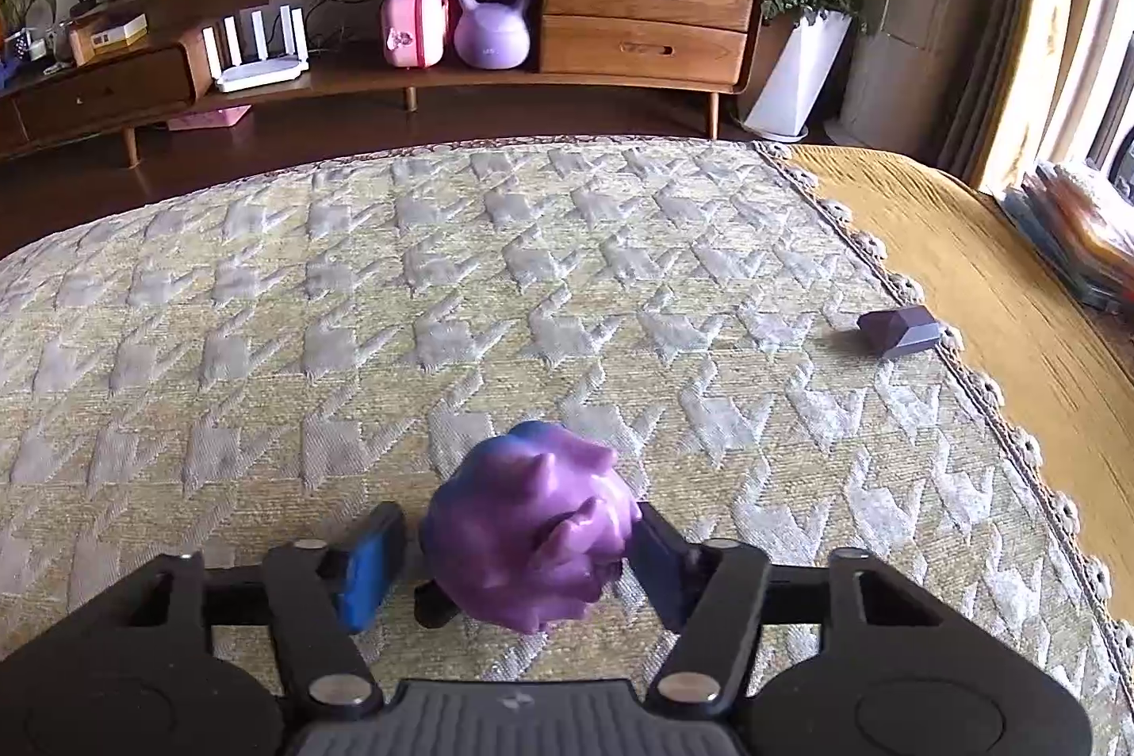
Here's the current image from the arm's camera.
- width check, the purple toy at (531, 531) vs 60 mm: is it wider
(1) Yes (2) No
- 2
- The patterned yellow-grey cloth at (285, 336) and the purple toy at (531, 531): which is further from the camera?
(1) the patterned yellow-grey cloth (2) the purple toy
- 1
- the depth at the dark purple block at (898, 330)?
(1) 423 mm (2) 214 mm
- 2
